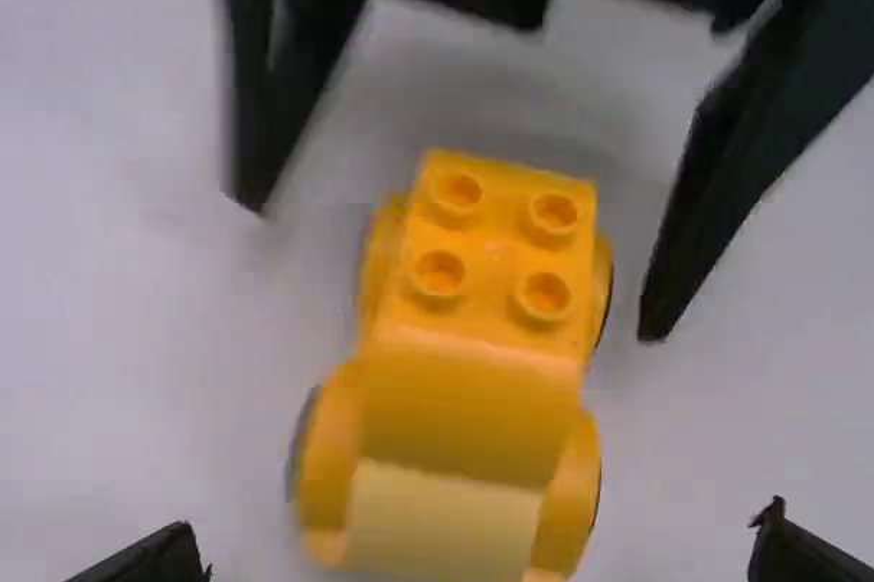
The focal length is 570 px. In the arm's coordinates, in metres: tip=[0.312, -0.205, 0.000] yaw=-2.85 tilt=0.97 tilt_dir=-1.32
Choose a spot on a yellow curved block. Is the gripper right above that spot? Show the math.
Yellow curved block: pixel (447, 467)
Where the gripper would land: (474, 558)
Error right in the picture ≈ -0.005 m
Error up in the picture ≈ 0.014 m
Picture right, in the arm's axes = (cos(yaw), sin(yaw)) = (cos(-2.85), sin(-2.85)) = (-0.958, -0.287)
Picture up, in the arm's axes = (-sin(yaw), cos(yaw)) = (0.287, -0.958)
Move = error right × picture right + error up × picture up = -0.005 × (-0.958, -0.287) + 0.014 × (0.287, -0.958) = (0.009, -0.012) m
New position = tip + move = (0.312, -0.205) + (0.009, -0.012) = (0.321, -0.217) m
Distance to move = √(0.009² + (-0.012)²) = 0.015 m
Lined up (within 0.02 m)? 0.015 < 0.02, so yes
